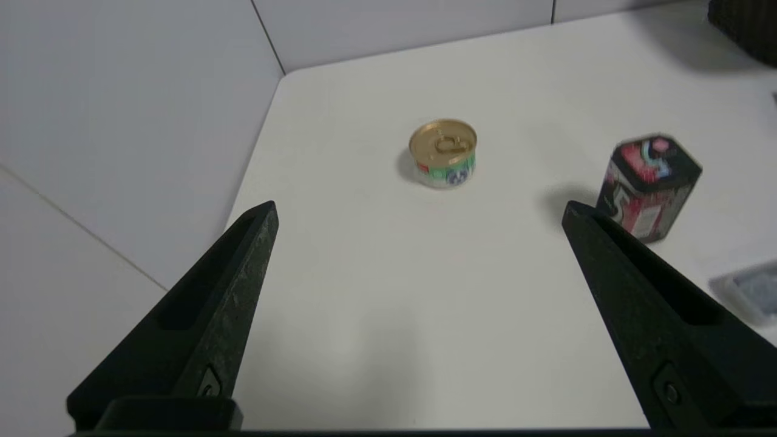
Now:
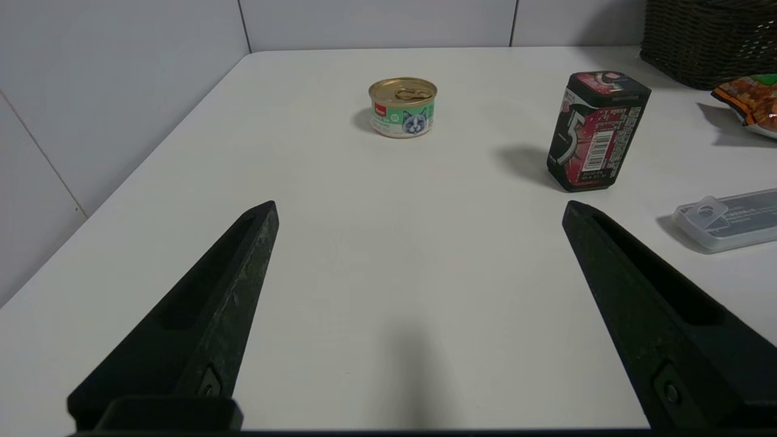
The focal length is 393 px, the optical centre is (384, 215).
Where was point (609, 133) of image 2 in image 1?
[656, 211]
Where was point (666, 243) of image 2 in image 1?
hidden
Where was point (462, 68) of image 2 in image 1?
[501, 69]
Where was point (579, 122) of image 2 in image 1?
[624, 200]
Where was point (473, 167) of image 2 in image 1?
[519, 222]
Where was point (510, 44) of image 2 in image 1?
[552, 19]
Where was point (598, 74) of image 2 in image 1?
[645, 143]
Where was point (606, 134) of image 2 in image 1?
[653, 212]
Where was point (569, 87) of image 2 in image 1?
[614, 160]
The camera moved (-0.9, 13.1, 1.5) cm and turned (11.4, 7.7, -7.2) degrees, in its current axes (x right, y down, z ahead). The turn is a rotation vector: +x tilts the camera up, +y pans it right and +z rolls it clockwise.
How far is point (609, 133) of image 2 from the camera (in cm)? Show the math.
Same point in image 1: (656, 211)
Lens distortion: small
Corrected for the turn = (656, 211) rotated by (-11.4, -7.7, 7.2) degrees = (583, 317)
Shift in y = 317 - 133 = 184 px
Pixels from centre = 317 - 215 = 102 px
Depth = (focal length · move down - pixels from centre · move ahead) / shift = (393 · 13.1 - 102 · 1.5) / 184 = (5148.3 - 153) / 184 = 4995.3 / 184 = 27.1 cm
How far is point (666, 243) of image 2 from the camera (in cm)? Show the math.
Same point in image 1: hidden, so can't triangulate
Depth ≈ 26.3 cm
